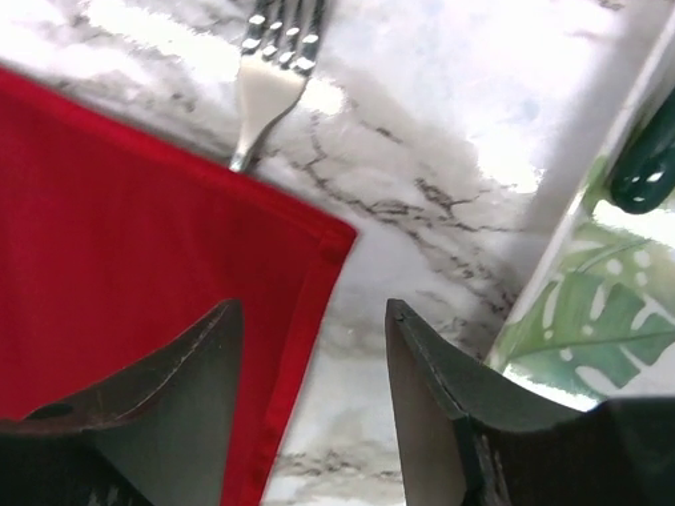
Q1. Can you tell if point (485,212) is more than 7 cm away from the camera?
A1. yes

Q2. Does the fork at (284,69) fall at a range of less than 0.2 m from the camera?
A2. yes

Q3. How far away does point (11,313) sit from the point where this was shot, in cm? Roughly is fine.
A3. 20 cm

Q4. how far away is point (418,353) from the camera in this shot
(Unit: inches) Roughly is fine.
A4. 4 in

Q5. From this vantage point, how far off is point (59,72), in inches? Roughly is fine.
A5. 7 in

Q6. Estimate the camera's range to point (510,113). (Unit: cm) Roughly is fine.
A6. 16 cm

